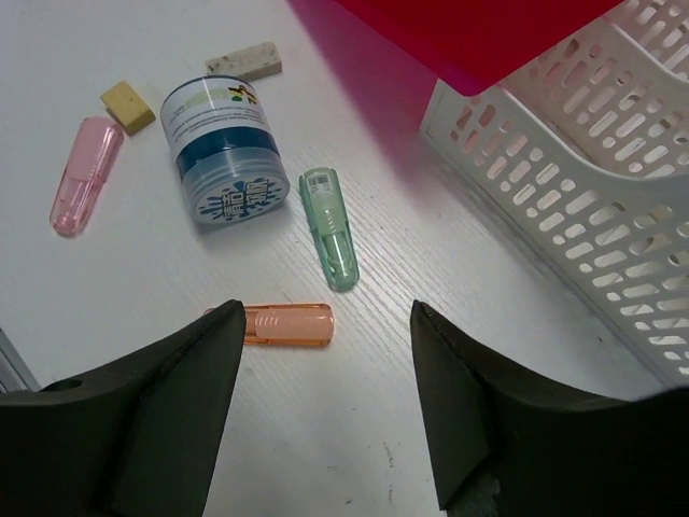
The left/right gap between the gripper fingers and the grey eraser measures 2.5 in to the left.
In the pointing direction, the distance still to close between the jaws and the grey eraser is 9.1 in.
